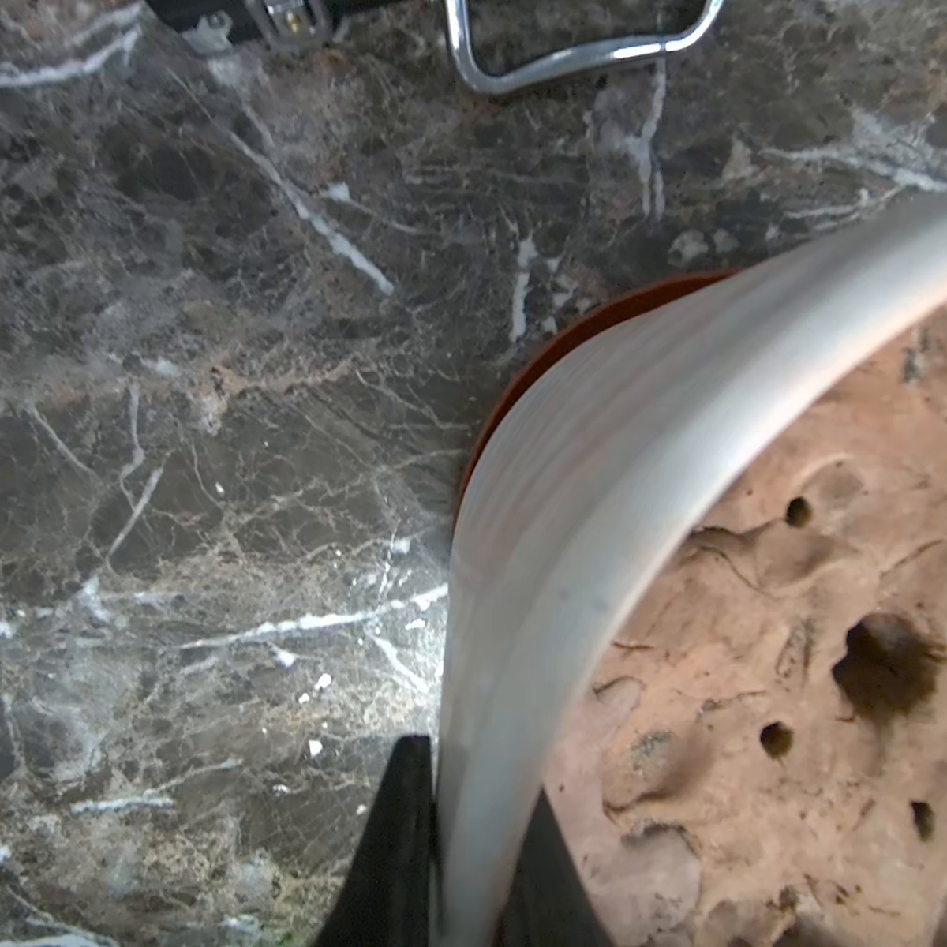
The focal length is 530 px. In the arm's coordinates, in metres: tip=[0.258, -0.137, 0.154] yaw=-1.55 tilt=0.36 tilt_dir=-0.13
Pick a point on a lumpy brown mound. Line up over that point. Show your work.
Lumpy brown mound: pixel (900, 735)
Going straight down, the gripper lands at: (447, 542)
Gap right in the image ~ 0.087 m
Gap up in the image ~ -0.003 m
Image right, in the arm's axes = (cos(yaw), sin(yaw)) = (cos(-1.55), sin(-1.55)) = (0.021, -1.000)
Image up, in the arm's axes = (-sin(yaw), cos(yaw)) = (1.000, 0.021)
Move = gap right * image right + gap up * image up = 0.087 * (0.021, -1.000) + (-0.003) * (1.000, 0.021) = (-0.001, -0.087) m
Target = tip + move = (0.258, -0.137) + (-0.001, -0.087) = (0.257, -0.224) m
Distance to move = sqrt((-0.001)**2 + (-0.087)**2) = 0.087 m
Lined up before the move (within 0.02 m)? 0.087 >= 0.02, so no
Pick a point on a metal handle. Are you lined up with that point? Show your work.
Metal handle: pixel (616, 50)
Going straight down, the gripper lands at: (447, 542)
Gap right in the image ~ 0.067 m
Gap up in the image ~ 0.182 m
Image right, in the arm's axes = (cos(yaw), sin(yaw)) = (cos(-1.55), sin(-1.55)) = (0.021, -1.000)
Image up, in the arm's axes = (-sin(yaw), cos(yaw)) = (1.000, 0.021)
Move = gap right * image right + gap up * image up = 0.067 * (0.021, -1.000) + 0.182 * (1.000, 0.021) = (0.183, -0.063) m
Target = tip + move = (0.258, -0.137) + (0.183, -0.063) = (0.441, -0.200) m
Distance to move = sqrt(0.183**2 + (-0.063)**2) = 0.194 m
Lined up (within 0.02 m)? 0.194 >= 0.02, so no
